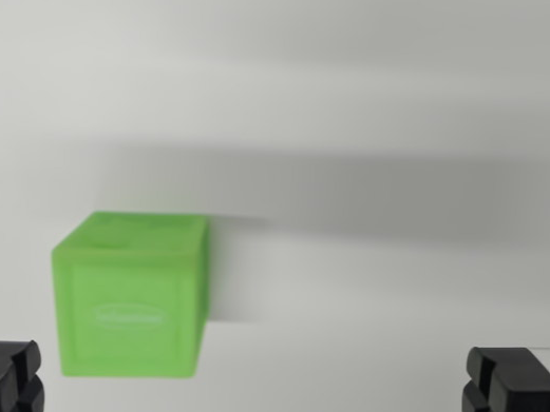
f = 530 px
Estimate the distance between the camera and point (527, 336). Measure in centimetres.
=> Approx. 26.7 centimeters
Estimate the distance between the camera and point (89, 83). Measure in centimetres.
=> Approx. 23.2 centimeters
Estimate the distance between the camera and point (99, 146). Measure in centimetres.
=> Approx. 23.9 centimeters
Estimate the distance between the camera and point (0, 52). Measure in centimetres.
=> Approx. 22.8 centimeters
